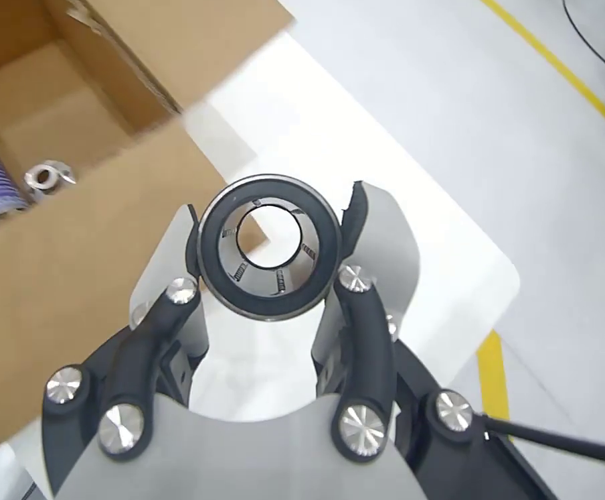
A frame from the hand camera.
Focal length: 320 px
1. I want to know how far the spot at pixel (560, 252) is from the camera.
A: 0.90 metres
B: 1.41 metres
B
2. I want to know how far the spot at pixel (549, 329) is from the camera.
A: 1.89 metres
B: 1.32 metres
B
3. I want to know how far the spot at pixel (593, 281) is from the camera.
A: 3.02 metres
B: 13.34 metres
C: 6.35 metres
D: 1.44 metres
D
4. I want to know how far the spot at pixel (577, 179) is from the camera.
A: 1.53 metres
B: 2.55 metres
A
